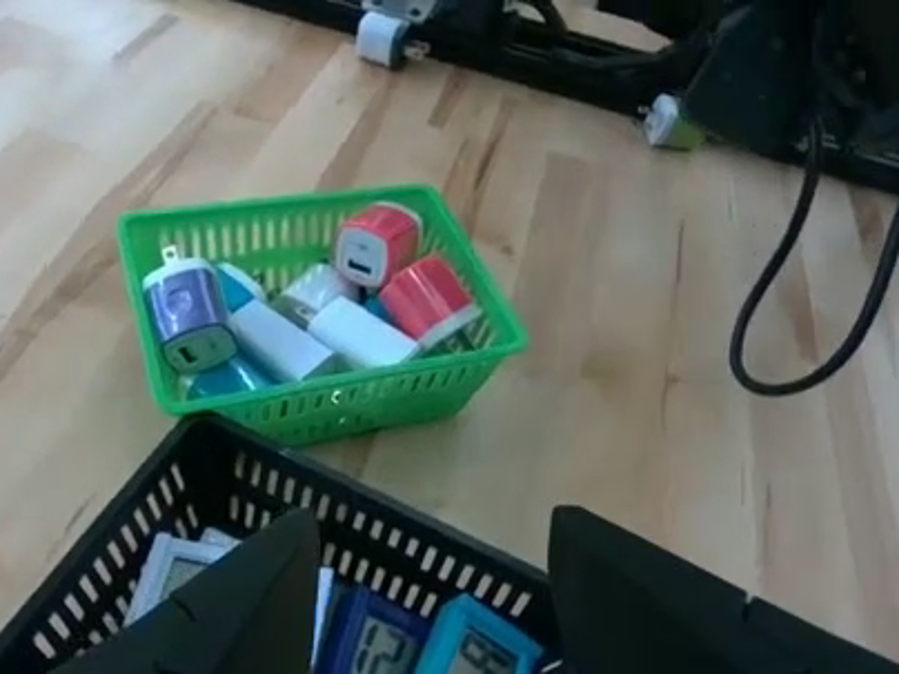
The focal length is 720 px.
Q: Lateral offset direction of the black basket at (179, 523) relative to the TCP: left or right? Reply in plain English.
A: Left.
Q: How far in front of the end effector tip, along its axis, is the black basket at (179, 523)? Reply in plain English.
A: The black basket at (179, 523) is 13.7 cm ahead.
